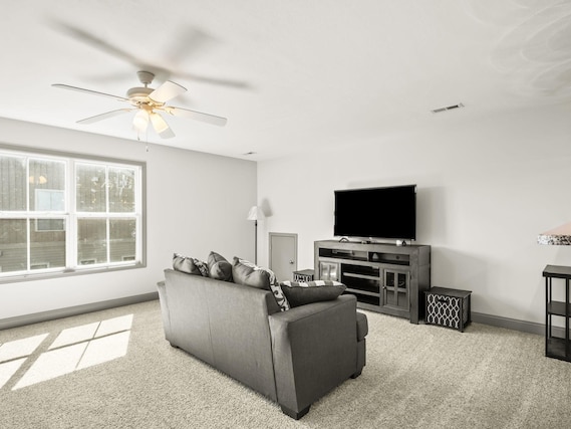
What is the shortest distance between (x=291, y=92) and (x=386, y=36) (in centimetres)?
115

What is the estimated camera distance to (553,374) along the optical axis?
9.09 ft

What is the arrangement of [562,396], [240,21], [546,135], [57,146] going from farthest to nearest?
[57,146]
[546,135]
[562,396]
[240,21]

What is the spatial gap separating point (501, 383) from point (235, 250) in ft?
15.3

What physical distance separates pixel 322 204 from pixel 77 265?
12.3ft

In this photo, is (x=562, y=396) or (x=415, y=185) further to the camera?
(x=415, y=185)

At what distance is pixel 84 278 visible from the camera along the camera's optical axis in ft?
15.0

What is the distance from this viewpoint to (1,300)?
392 cm

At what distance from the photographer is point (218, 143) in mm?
5240

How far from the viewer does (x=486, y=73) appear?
2.79 metres

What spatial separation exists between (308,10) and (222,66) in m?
0.93

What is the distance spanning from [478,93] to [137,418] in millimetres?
3847

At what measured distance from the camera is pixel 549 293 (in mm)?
3432

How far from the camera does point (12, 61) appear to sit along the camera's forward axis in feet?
8.19

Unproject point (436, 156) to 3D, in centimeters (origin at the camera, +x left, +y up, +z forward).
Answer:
(-197, 76, 448)

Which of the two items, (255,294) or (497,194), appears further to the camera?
(497,194)

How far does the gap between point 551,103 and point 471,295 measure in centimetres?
228

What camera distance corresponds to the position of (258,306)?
2.29 meters

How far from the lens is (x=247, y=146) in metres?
5.43

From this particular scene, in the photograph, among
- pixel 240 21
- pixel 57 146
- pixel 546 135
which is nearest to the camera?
pixel 240 21

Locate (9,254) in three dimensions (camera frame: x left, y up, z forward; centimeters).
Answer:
(333, -49, 406)

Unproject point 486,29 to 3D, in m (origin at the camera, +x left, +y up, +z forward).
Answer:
(-1.24, 1.14, 2.13)

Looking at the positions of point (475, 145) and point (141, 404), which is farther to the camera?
point (475, 145)
